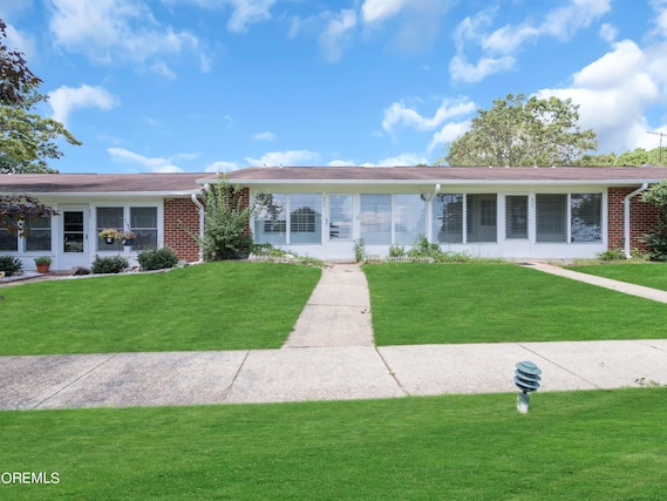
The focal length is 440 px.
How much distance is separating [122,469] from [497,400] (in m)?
3.46

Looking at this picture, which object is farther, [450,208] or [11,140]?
[11,140]

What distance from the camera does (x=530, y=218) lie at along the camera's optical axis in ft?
51.7

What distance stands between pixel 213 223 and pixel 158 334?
663 centimetres

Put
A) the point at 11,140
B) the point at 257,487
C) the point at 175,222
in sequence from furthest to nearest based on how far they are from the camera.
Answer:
the point at 11,140
the point at 175,222
the point at 257,487

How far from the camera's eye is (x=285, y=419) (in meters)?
3.97

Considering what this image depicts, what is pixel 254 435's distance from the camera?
3526 mm

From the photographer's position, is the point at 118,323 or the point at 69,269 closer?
the point at 118,323

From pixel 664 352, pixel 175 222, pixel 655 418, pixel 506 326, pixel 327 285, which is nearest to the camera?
pixel 655 418

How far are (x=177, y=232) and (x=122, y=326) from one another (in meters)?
7.34

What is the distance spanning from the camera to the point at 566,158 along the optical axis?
36337mm

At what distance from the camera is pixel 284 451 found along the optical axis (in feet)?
10.2

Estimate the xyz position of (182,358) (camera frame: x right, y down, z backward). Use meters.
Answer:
(-2.16, 1.54, -6.21)

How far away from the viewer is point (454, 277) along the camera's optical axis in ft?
38.9

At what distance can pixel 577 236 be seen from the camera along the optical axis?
51.7ft

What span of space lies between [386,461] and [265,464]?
0.79 m

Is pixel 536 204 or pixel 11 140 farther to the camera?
pixel 11 140

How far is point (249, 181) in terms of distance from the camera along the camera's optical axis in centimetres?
1431

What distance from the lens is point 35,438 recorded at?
362 centimetres

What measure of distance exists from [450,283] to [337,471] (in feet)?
29.5

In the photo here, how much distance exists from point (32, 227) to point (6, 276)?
79.8 inches

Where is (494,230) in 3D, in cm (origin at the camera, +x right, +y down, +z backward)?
(569, -71, -1580)

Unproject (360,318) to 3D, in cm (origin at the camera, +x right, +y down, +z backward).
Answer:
(51, 130, -840)
